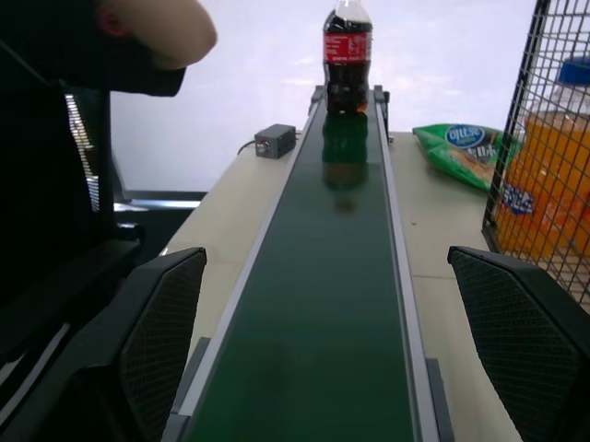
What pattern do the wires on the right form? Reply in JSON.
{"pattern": "grid mesh"}
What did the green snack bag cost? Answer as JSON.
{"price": null, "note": "can't tell from the photo"}
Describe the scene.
A green conveyor belt with metal edges runs away from the camera across a pale tabletop, with a bottle of dark soda at its far end. To the right are a green snack bag and a wire mesh holding back a large orange drink bottle with a blue cap. Dark gripper fingers show at both lower sides, and a small dark box sits left of the belt.
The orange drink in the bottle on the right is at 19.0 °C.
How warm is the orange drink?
The orange drink is at 19.0 °C.
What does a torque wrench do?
It tightens a bolt or nut to a chosen torque.
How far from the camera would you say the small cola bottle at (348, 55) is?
Approximately 44.1 cm.
